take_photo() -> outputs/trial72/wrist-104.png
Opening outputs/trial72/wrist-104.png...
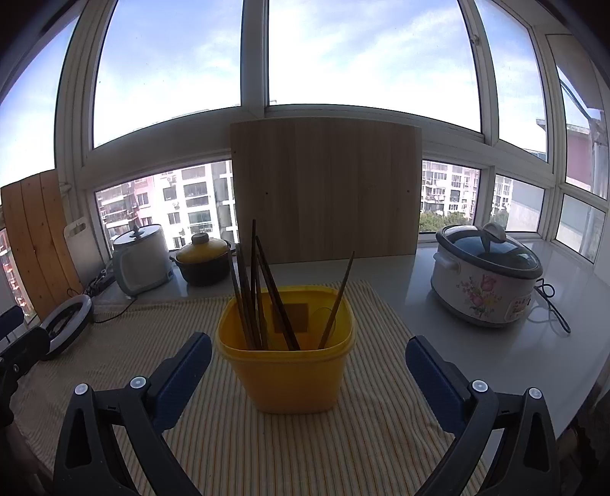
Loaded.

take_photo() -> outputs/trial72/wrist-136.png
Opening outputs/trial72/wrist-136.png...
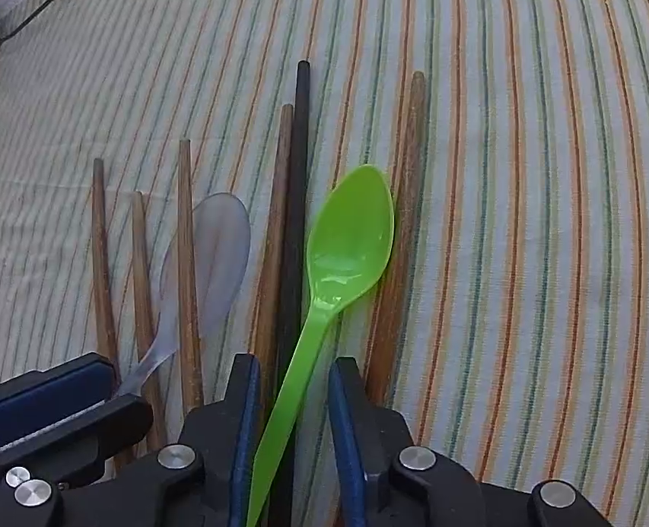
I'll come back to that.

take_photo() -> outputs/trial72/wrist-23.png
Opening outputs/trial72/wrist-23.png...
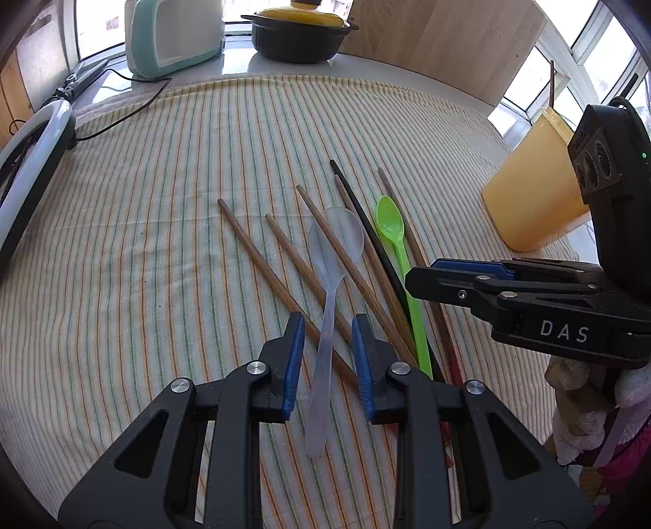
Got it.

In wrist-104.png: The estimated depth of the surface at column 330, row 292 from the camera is 29.1 centimeters.
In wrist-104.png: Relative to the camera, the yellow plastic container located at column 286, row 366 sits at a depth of 20.2 centimeters.
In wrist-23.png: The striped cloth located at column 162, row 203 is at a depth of 15.0 centimeters.
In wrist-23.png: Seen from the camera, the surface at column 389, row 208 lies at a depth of 19.0 centimeters.
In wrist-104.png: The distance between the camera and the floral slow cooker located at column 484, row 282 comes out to 33.5 centimeters.
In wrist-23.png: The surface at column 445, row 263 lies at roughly 15.3 centimeters from the camera.
